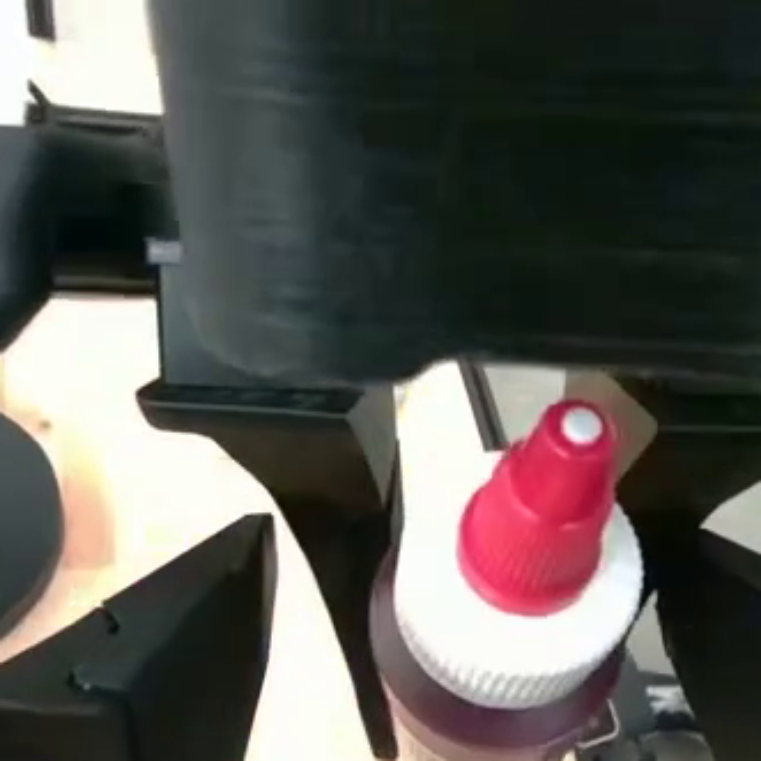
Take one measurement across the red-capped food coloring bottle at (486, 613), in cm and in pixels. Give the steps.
True size ≈ 3.3 cm
Edges: (370, 630), (639, 592)
Size in the image = √((639 - 370)² + (630 - 592)²) = 272 px
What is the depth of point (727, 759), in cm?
8.7
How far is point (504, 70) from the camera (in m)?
0.03
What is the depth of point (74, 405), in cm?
45.9
